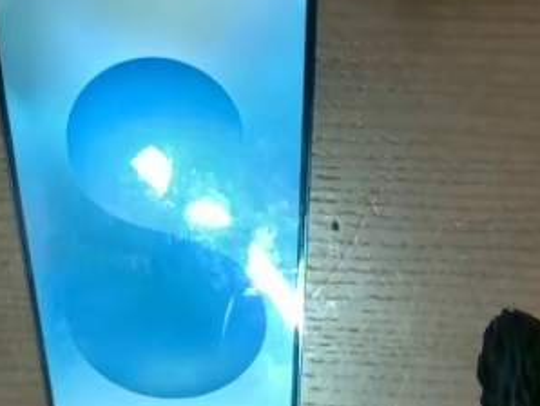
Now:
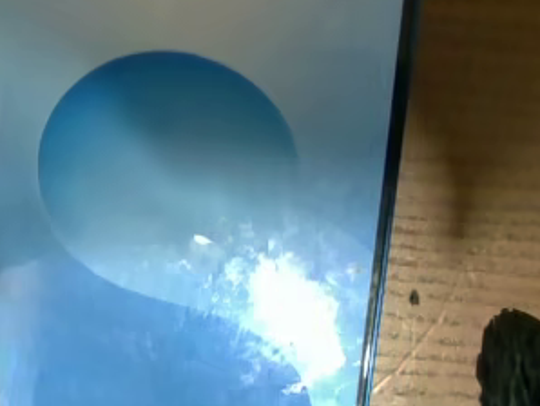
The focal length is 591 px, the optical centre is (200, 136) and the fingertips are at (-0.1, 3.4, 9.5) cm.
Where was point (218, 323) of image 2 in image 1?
[194, 245]
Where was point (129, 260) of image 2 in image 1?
[130, 201]
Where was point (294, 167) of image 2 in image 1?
[241, 133]
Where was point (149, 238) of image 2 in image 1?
[143, 185]
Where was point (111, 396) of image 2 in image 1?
[121, 302]
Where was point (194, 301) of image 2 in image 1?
[177, 229]
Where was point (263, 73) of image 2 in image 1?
[218, 70]
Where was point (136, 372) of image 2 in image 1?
[138, 283]
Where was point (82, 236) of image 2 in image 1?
[97, 184]
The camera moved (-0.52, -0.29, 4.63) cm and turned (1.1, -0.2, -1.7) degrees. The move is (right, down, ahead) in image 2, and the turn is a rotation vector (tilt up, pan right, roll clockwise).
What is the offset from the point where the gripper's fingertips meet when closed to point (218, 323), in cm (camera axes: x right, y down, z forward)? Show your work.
In image 1: (194, 245)
Lens distortion: small
Corrected for the turn = (194, 245) rotated by (-1.1, 0.2, 1.7) degrees = (193, 257)
Shift in y = 257 - 323 = -66 px
Pixels from centre = 257 - 136 = 121 px
Depth = (focal length * move down - pixels from centre * move ahead) / shift = (591 * (-0.29) - 121 * 4.63) / (-66) = (-171.39 - 560.23) / (-66) = -731.62 / (-66) = 11.1 cm
Right of the camera = (x - centre x) * depth / focal length = (218 - 200) * 11.1 / 591 = 0.3 cm
Down from the camera = (y - centre y) * depth / focal length = (323 - 136) * 11.1 / 591 = 3.5 cm
From the fingertips = (right, down, depth) - fingertips = (0.3, 3.5, 11.1) - (-0.1, 3.4, 9.5) = (0.4, 0.1, 1.6) cm
Between the fingers? maybe
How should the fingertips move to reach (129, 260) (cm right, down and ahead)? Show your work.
In image 1: (130, 201)
Lens distortion: small
Corrected for the turn = (130, 201) rotated by (-1.1, 0.2, 1.7) degrees = (130, 210)
Shift in y = 210 - 260 = -50 px
Pixels from centre = 210 - 136 = 74 px
Depth = (focal length * move down - pixels from centre * move ahead) / shift = (591 * (-0.29) - 74 * 4.63) / (-50) = (-171.39 - 342.62) / (-50) = -514.01 / (-50) = 10.3 cm
Right of the camera = (x - centre x) * depth / focal length = (129 - 200) * 10.3 / 591 = -1.2 cm
Down from the camera = (y - centre y) * depth / focal length = (260 - 136) * 10.3 / 591 = 2.2 cm
From the fingertips = (right, down, depth) - fingertips = (-1.2, 2.2, 10.3) - (-0.1, 3.4, 9.5) = (-1.1, -1.2, 0.8) cm
Between the fingers? maybe
